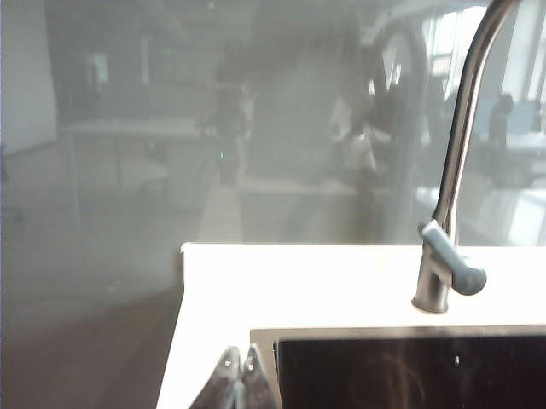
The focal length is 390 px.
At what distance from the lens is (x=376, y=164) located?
0.552m

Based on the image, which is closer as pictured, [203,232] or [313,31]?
[313,31]

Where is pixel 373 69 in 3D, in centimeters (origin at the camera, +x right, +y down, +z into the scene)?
(12.3, -18.0, 51.3)

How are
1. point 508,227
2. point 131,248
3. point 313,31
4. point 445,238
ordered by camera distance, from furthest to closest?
1. point 508,227
2. point 131,248
3. point 313,31
4. point 445,238

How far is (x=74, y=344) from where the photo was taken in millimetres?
564

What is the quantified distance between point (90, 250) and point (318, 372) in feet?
1.117

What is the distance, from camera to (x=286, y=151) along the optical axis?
1.740ft

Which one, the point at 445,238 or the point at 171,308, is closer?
the point at 445,238

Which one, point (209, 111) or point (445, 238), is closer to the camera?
point (445, 238)

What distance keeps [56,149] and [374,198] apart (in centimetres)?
43.1

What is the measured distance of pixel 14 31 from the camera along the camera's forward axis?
44.6 centimetres

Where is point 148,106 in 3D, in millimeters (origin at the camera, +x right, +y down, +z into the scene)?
(-166, -126, 491)

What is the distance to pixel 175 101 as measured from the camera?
493 millimetres

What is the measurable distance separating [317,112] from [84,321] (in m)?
0.443

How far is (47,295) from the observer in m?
0.540

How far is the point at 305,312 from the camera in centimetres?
49.3

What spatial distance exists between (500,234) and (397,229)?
0.168 m

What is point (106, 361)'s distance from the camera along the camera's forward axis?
57.8 cm

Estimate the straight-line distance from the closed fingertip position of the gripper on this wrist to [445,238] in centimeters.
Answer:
38.5

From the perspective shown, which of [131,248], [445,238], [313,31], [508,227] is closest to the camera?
[445,238]

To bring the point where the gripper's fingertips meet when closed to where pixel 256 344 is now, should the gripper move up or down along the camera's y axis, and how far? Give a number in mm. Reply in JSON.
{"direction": "down", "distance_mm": 113}

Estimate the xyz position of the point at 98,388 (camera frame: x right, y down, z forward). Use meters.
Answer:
(-0.274, 0.276, 0.587)

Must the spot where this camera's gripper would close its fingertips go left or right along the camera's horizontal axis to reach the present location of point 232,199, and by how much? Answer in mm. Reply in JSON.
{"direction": "left", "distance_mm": 58}

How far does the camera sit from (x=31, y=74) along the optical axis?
0.462 m

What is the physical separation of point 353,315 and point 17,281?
454 mm

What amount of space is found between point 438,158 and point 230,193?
0.302 m

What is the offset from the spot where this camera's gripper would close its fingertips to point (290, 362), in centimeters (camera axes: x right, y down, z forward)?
(2.1, 13.8, 34.0)
